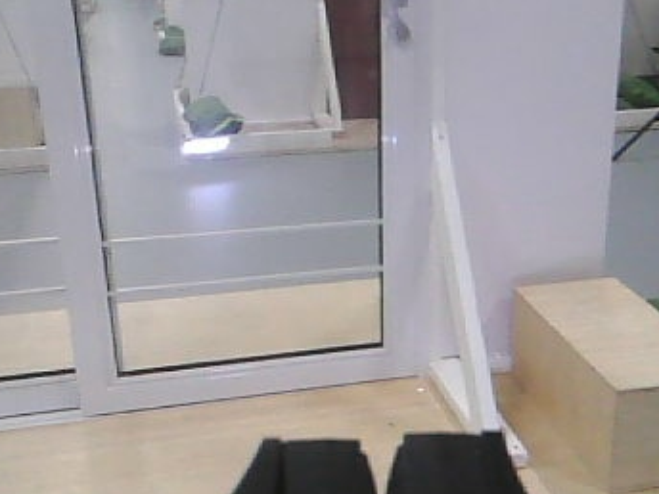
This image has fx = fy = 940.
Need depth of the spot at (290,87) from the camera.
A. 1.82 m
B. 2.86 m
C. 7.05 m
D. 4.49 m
A
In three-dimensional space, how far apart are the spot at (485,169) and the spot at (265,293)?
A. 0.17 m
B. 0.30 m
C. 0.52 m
C
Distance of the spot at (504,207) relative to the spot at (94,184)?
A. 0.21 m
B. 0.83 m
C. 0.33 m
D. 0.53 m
B
